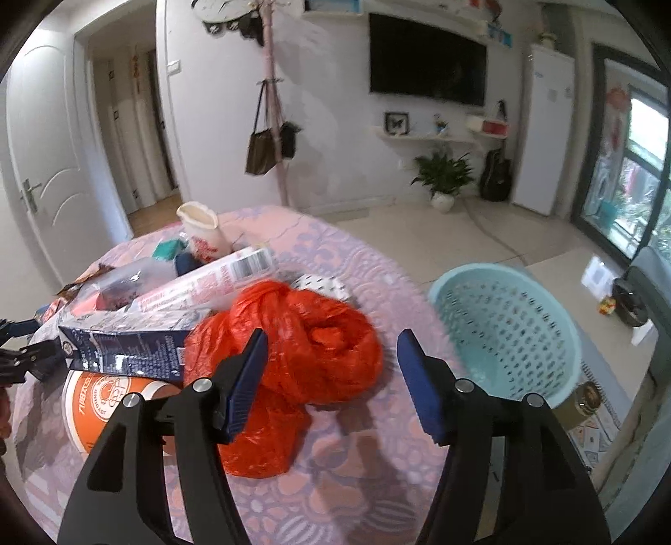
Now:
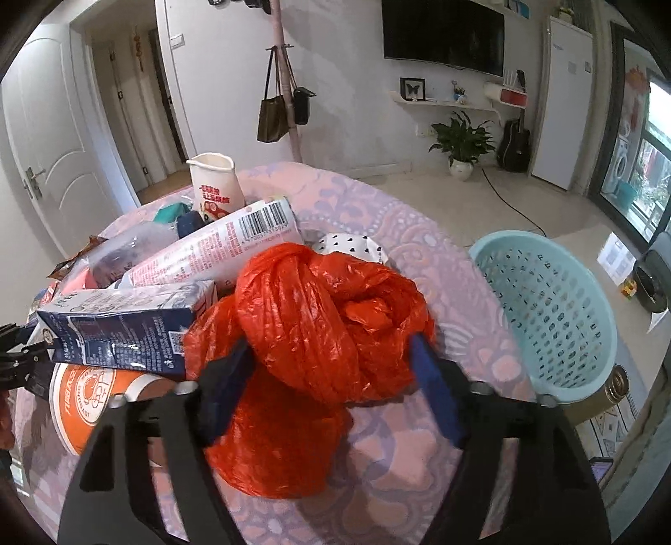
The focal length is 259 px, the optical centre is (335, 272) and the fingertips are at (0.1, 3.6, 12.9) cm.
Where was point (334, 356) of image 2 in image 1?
[302, 366]
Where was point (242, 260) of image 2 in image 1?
[234, 295]
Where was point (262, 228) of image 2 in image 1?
[250, 271]
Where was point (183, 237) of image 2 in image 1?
[183, 275]
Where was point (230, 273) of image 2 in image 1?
[224, 304]
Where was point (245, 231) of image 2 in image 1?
[236, 274]
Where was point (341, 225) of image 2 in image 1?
[315, 266]
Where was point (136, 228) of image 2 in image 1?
[139, 262]
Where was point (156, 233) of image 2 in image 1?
[157, 268]
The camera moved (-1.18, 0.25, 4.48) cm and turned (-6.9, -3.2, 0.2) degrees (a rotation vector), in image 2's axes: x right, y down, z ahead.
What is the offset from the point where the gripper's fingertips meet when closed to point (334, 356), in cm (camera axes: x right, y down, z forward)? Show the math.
Match in image 1: (302, 366)
Lens distortion: too large to triangulate
Estimated depth ≈ 10.0 cm
Right of the camera = (x - centre x) × depth / focal length = (334 - 335) × 10.0 / 259 = 0.0 cm
Down from the camera = (y - centre y) × depth / focal length = (356 - 272) × 10.0 / 259 = 3.2 cm
Offset = (right, down, depth) - fingertips = (0.0, 3.2, 10.0) - (0.1, 3.6, 12.9) = (-0.1, -0.4, -2.9) cm
Would the fingertips close on that exact spot? maybe
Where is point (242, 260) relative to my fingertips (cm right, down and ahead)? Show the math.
Match in image 1: (234, 295)
Lens distortion: small
With the camera's turn undone = (234, 295) rotated by (6.9, 3.2, -0.2) degrees = (251, 264)
Shift in x = 251 - 242 = 9 px, too small to triangulate
Estimated depth ≈ 15.7 cm
Right of the camera ≈ -5.9 cm
Down from the camera ≈ -0.8 cm
Offset = (right, down, depth) - fingertips = (-5.9, -0.8, 15.7) - (0.1, 3.6, 12.9) = (-6.0, -4.4, 2.8) cm
Would the fingertips close on that exact spot? no
